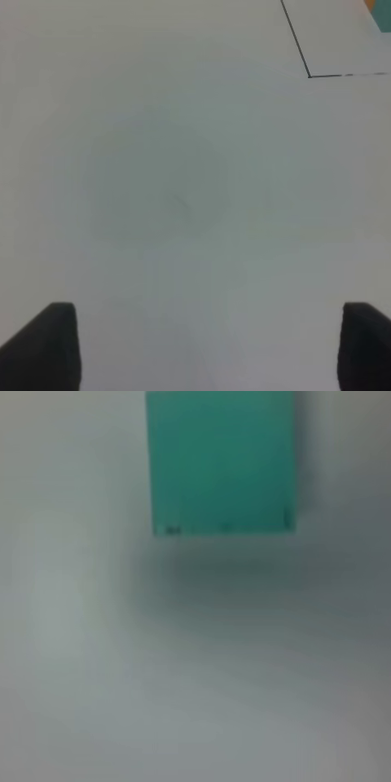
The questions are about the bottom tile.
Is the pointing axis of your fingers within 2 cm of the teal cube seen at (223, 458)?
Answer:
No.
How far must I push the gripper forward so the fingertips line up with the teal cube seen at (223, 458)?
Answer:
Roughly 84 mm ahead of the tips.
